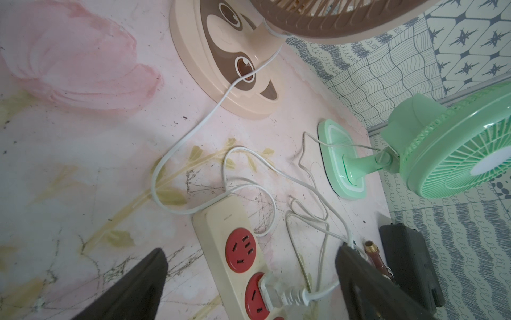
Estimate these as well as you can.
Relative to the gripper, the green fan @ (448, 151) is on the right.
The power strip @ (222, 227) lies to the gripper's left.
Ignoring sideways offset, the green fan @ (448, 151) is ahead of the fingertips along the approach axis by 17.4 cm.
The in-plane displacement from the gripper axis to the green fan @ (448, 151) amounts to 28.8 cm to the right and 2.5 cm down.
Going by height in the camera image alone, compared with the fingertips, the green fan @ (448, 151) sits higher.
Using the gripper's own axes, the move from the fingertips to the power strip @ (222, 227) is 2.8 cm to the left, 4.6 cm down and 6.2 cm forward.
